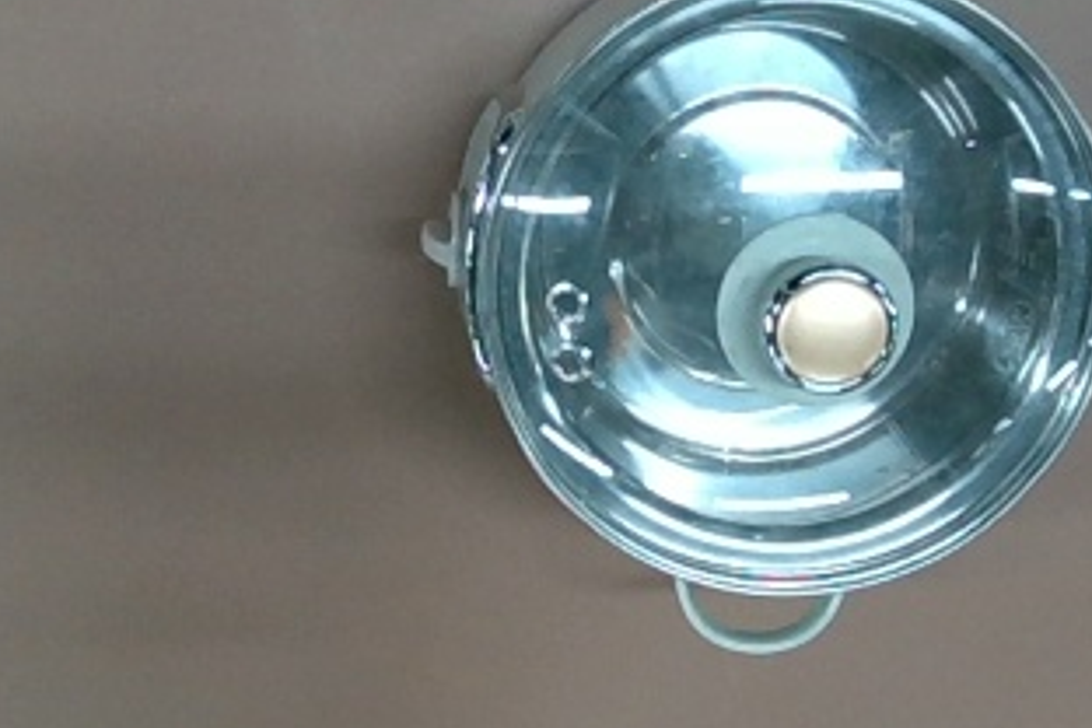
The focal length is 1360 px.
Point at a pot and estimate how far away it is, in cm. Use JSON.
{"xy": [796, 306], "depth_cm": 45.4}
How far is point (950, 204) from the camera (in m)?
0.567
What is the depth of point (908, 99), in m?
0.544
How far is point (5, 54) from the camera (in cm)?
59.2
